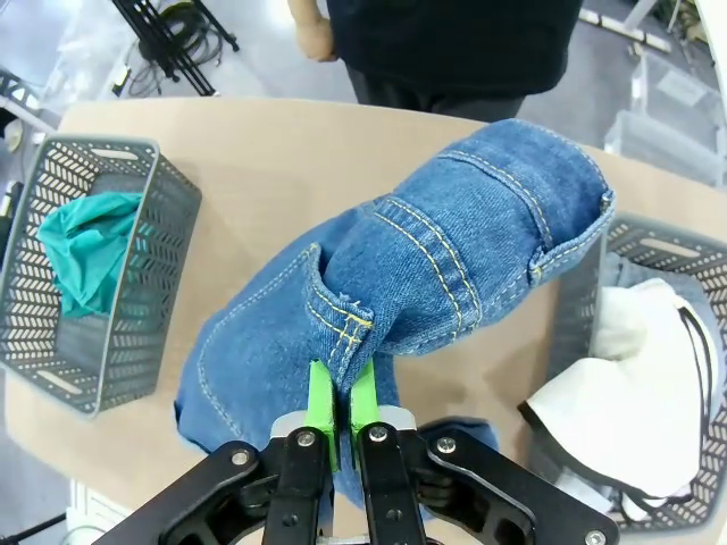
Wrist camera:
Estimate the distance between the camera and the spot at pixel x=270, y=77.
(A) 1.45 m (B) 2.98 m
(A)
How far from the camera would you say the spot at pixel x=616, y=387 is?
(A) 0.28 m (B) 0.61 m (C) 0.92 m (D) 0.41 m
(A)
i need the depth for the spot at pixel x=90, y=117
(A) 0.80 m (B) 0.35 m (C) 1.21 m (D) 0.53 m
(D)
